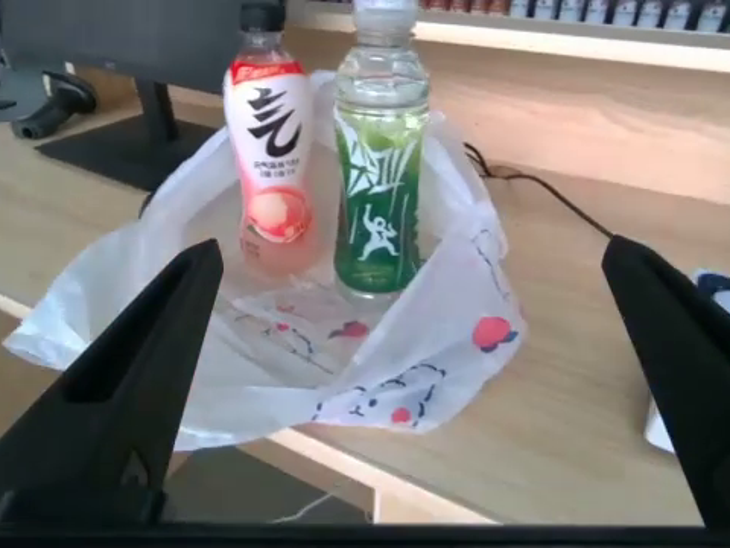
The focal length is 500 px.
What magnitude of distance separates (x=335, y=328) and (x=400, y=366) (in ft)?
0.28

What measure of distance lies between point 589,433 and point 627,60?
1.182ft

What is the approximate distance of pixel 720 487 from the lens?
0.259 ft

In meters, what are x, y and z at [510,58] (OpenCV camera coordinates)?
(0.177, -0.261, 0.601)

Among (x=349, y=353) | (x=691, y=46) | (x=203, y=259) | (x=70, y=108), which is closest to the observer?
(x=203, y=259)

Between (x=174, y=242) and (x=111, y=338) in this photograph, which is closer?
(x=111, y=338)

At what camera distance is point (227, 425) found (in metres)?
0.25

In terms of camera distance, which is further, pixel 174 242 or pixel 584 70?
pixel 584 70

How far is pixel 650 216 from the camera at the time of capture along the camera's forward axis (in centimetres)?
54.9

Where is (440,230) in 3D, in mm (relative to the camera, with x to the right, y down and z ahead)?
(58, -33, 385)

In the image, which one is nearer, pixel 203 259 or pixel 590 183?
pixel 203 259

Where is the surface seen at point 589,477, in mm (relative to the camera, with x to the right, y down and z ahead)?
(125, 113, 273)

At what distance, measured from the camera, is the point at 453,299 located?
32.5cm

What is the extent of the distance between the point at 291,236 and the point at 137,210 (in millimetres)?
226

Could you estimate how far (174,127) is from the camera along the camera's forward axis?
68.7 cm

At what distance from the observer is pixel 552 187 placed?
606 mm

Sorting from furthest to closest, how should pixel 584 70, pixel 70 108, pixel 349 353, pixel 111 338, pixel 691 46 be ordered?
pixel 70 108 → pixel 584 70 → pixel 691 46 → pixel 349 353 → pixel 111 338

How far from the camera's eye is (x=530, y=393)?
0.32 m

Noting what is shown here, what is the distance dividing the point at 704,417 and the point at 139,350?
96 millimetres

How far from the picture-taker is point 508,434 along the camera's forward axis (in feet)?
0.97

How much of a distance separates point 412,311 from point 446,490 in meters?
0.11

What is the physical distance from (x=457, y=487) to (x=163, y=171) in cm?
50.4

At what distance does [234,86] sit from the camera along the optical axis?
0.35 meters
